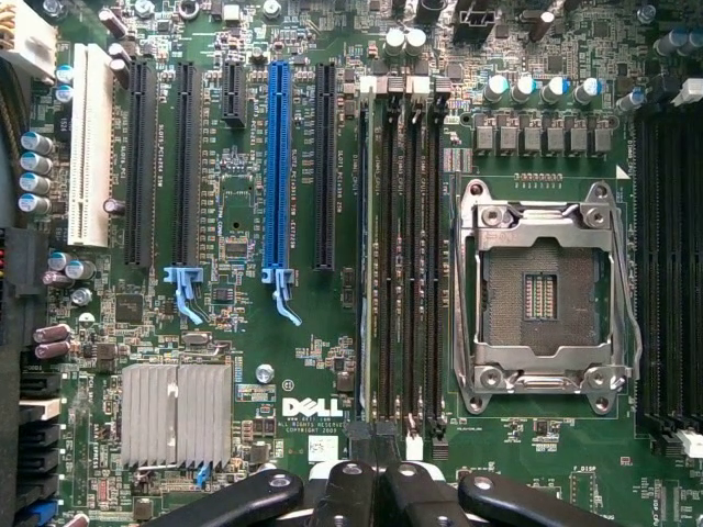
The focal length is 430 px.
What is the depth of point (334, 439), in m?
0.191
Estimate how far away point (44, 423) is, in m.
0.188
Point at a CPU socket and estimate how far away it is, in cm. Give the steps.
Location: (538, 295)
Edges: (541, 393), (543, 202)
Size in pixels = √((543 − 541)² + (393 − 202)²) = 191 px
Physical size ≈ 8.4 cm
Distance = focal length × physical size / size in pixels = 430 × 8.4 / 191 = 18.9 cm
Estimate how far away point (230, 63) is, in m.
0.186
